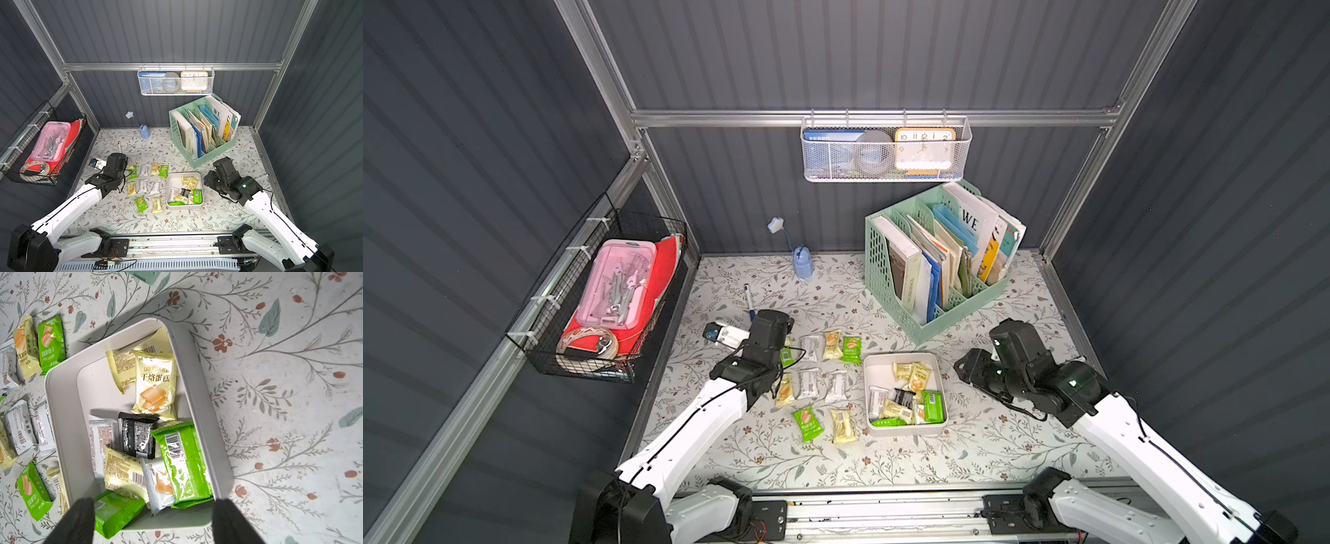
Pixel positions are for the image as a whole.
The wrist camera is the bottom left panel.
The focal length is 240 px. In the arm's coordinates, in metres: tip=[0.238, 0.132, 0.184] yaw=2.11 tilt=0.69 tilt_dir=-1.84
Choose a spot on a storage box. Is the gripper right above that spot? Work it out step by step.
Storage box: at (63, 423)
Going straight down, the gripper lands at: (243, 427)
Gap right in the picture: about -0.218 m
Gap up in the picture: about -0.010 m
Picture right, in the arm's axes = (cos(yaw), sin(yaw)) = (cos(2.11), sin(2.11)) = (-0.513, 0.858)
Picture up, in the arm's axes = (-sin(yaw), cos(yaw)) = (-0.858, -0.513)
Move = gap right * picture right + gap up * picture up = -0.218 * (-0.513, 0.858) + (-0.010) * (-0.858, -0.513) = (0.120, -0.182) m
New position = tip + move = (0.238, 0.132) + (0.120, -0.182) = (0.358, -0.050) m
Distance to move = sqrt(0.120^2 + (-0.182)^2) = 0.218 m
Lined up (within 0.02 m)? 0.218 >= 0.02, so no
